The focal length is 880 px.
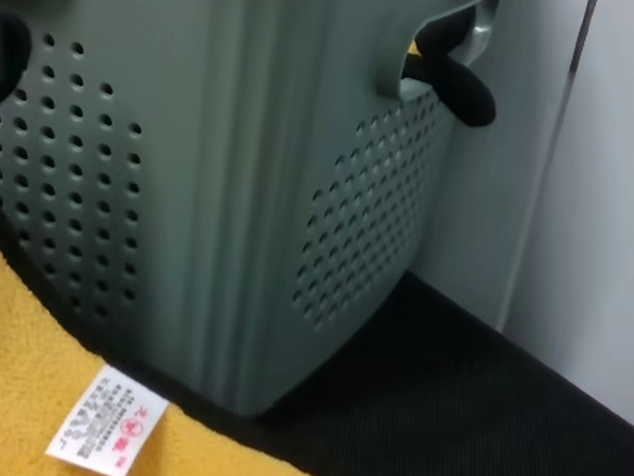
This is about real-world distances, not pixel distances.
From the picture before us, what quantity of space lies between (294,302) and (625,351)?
19.9 centimetres

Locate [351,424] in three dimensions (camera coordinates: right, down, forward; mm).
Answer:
(14, 76, 366)

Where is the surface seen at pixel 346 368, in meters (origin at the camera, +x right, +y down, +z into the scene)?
(0.013, 0.058, 0.398)

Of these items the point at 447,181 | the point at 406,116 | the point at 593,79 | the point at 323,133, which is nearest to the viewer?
the point at 323,133

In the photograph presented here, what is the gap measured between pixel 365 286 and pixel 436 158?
0.073 metres

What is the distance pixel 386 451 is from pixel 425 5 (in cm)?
17.4

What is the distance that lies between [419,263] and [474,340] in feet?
0.319

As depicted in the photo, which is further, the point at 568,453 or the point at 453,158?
the point at 453,158

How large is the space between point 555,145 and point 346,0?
0.214m

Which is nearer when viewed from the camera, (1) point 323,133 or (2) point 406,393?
(1) point 323,133

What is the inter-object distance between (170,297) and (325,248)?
6.2 cm

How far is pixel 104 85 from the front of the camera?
0.880 feet

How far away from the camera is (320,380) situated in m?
0.386

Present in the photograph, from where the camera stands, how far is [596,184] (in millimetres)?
431

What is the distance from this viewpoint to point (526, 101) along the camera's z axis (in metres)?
0.445

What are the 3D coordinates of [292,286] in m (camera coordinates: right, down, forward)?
(-0.009, 0.018, 0.323)

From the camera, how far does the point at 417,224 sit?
42.7cm

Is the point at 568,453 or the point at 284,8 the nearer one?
the point at 284,8

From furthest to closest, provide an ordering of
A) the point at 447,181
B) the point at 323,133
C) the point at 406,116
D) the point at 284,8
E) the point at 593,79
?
the point at 447,181 > the point at 593,79 > the point at 406,116 > the point at 323,133 > the point at 284,8

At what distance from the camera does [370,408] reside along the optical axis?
377 mm

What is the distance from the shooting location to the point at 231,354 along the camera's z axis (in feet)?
1.039

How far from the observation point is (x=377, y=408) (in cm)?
37.8

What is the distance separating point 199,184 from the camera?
0.905 ft
